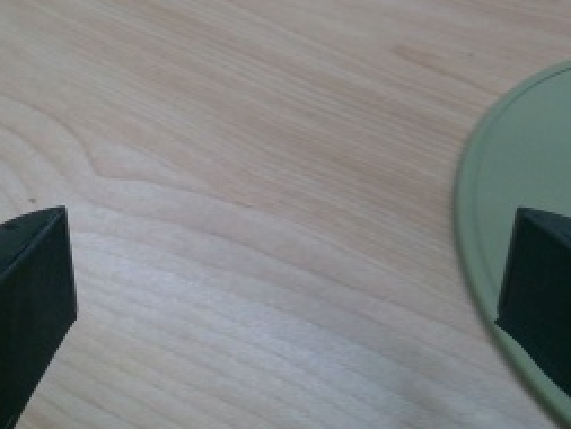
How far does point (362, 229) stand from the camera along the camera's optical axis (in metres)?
0.162

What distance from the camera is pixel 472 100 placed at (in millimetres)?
188

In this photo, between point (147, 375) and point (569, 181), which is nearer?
point (147, 375)

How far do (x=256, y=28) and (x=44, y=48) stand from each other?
9.5cm

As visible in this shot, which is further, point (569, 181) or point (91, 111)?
point (91, 111)

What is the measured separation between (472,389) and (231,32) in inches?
6.41

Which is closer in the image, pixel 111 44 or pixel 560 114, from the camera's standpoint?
pixel 560 114

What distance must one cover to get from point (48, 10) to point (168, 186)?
0.402 ft

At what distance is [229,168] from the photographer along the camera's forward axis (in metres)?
0.175

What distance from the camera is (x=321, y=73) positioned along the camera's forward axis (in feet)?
0.645

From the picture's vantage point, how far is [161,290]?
15.3cm

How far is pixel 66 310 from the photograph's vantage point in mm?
87

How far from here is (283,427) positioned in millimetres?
134

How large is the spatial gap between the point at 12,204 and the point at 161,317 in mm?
73

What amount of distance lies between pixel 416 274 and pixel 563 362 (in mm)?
70

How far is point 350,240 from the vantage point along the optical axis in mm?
161

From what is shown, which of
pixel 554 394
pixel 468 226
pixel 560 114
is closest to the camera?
pixel 554 394

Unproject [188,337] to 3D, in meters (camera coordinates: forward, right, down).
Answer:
(0.146, -0.029, 0.037)

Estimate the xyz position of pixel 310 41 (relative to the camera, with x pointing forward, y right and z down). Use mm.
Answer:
(205, 10, -73)

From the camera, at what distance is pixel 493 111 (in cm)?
17.9

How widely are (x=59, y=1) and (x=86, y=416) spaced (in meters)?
0.190

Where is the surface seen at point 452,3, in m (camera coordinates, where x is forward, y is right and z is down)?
(0.215, 0.072, -0.092)

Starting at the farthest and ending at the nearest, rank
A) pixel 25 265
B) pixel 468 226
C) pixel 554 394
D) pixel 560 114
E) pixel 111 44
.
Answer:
pixel 111 44, pixel 560 114, pixel 468 226, pixel 554 394, pixel 25 265
